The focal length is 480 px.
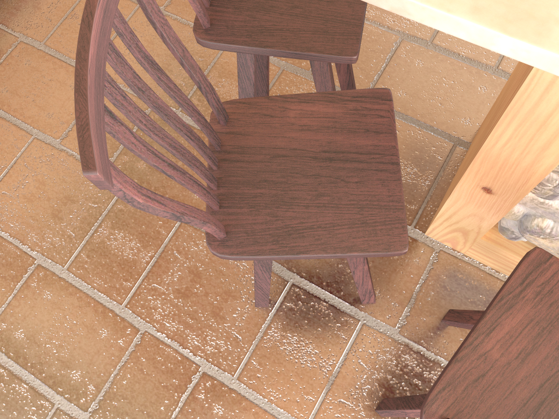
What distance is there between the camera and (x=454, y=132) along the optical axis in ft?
6.53

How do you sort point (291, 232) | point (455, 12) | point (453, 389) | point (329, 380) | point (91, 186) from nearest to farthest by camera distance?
point (455, 12)
point (453, 389)
point (291, 232)
point (329, 380)
point (91, 186)

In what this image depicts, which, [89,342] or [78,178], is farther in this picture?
[78,178]

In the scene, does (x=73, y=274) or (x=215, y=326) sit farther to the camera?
(x=73, y=274)

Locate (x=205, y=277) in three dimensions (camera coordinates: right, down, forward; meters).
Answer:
(-0.29, 0.26, 1.88)

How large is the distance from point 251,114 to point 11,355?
4.70 feet

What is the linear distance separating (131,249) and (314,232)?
3.79ft

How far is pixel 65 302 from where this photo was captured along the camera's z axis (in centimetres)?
190

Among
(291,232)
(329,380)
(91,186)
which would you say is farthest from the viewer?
(91,186)

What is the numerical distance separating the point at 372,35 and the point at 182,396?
1712 mm

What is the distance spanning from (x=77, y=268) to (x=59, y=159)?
1.68ft

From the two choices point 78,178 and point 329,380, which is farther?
point 78,178

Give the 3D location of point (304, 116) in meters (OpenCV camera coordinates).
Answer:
(0.06, -0.21, 1.11)

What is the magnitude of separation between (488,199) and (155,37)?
1.70 metres

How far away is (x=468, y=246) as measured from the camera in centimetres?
174

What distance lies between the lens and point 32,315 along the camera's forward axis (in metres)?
1.90

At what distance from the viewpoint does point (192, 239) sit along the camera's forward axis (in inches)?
76.3

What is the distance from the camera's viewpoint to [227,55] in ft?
7.30

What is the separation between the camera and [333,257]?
1010 mm

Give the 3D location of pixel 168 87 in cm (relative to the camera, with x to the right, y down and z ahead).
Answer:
(-20, -22, 88)

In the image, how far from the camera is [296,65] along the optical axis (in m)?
2.17

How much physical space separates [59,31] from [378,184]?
2023 mm

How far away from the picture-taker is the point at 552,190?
1252 mm
